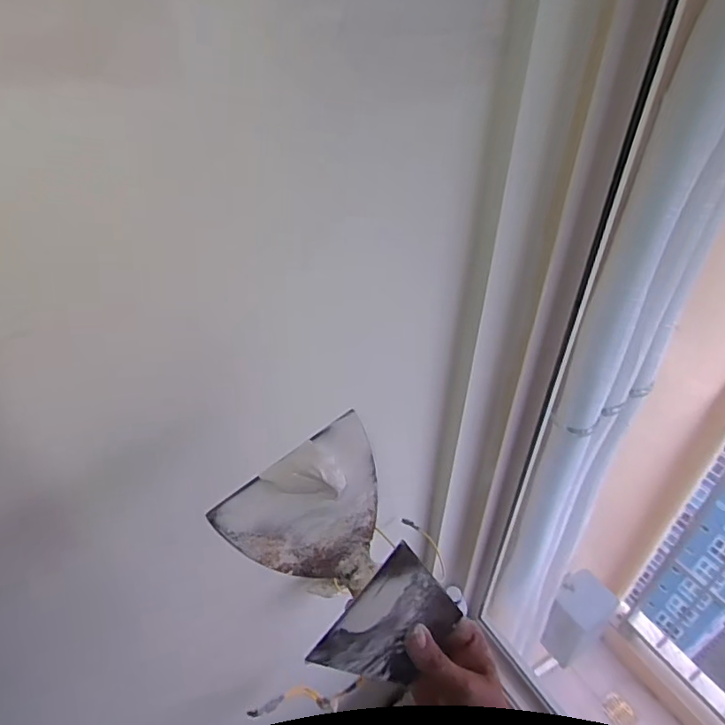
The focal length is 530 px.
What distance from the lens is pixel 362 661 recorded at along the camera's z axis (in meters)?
0.41

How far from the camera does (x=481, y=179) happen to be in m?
0.51

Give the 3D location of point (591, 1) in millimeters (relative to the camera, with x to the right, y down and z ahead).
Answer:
(187, -294, 434)

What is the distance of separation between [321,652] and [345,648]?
0.02 meters

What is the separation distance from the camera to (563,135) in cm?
49.8

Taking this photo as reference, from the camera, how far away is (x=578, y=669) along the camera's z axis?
1.81 metres

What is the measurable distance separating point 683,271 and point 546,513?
49.3 centimetres

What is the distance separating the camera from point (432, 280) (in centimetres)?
59.2

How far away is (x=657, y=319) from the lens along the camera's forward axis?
0.73 m

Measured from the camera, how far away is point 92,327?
0.42 metres

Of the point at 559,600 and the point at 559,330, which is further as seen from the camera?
the point at 559,600

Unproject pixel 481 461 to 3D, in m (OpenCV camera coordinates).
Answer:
(0.175, 0.146, 0.784)

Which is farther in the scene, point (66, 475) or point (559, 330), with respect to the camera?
point (559, 330)

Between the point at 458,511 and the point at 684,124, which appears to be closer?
the point at 684,124

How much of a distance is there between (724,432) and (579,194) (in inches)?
48.66

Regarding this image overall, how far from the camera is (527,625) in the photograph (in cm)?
124.4

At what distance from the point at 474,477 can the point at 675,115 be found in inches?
20.55

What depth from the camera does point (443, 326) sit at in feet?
2.07

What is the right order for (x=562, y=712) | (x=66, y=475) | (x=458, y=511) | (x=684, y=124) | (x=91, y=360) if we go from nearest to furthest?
(x=91, y=360) < (x=66, y=475) < (x=684, y=124) < (x=458, y=511) < (x=562, y=712)

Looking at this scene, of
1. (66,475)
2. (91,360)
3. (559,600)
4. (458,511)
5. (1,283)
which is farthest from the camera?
(559,600)

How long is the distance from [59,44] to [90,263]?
144 mm

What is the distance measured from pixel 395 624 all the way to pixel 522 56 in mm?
468

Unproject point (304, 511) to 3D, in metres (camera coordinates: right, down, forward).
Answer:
(-0.047, 0.122, 0.436)
